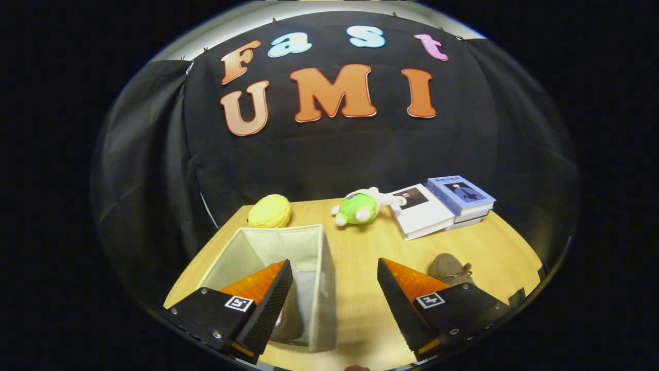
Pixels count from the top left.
The nearer to the camera, of the point at (304, 262) and the point at (212, 281), is the point at (212, 281).
The nearer to the camera, of the point at (229, 193) and the point at (337, 130), is the point at (337, 130).
The nearer to the camera, of the point at (470, 160) and the open storage box at (278, 247), is the open storage box at (278, 247).
The estimated depth of the point at (465, 146) from the camera is 66.3 centimeters.
The point at (342, 147) appears at a camera distance of 72.0 centimeters.
